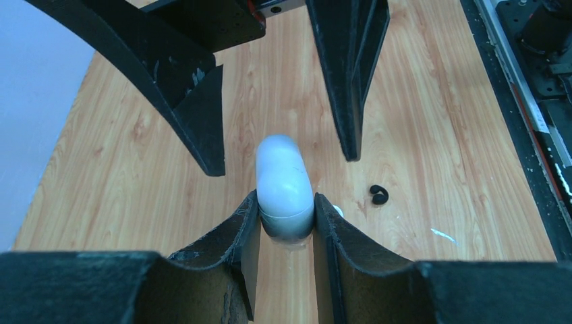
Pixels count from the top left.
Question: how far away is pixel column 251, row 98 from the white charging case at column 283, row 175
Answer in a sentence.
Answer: Measured in 3D, the distance from the white charging case at column 283, row 175 to pixel column 251, row 98 is 37.8cm.

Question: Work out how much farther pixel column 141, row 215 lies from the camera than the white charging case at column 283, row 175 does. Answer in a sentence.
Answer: Behind the white charging case at column 283, row 175, at a greater camera distance, sits pixel column 141, row 215, by 28.9cm.

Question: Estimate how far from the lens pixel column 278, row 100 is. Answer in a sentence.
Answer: The estimated depth of pixel column 278, row 100 from the camera is 46.9cm.

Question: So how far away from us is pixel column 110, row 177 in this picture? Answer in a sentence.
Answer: Pixel column 110, row 177 has a depth from the camera of 44.8cm.

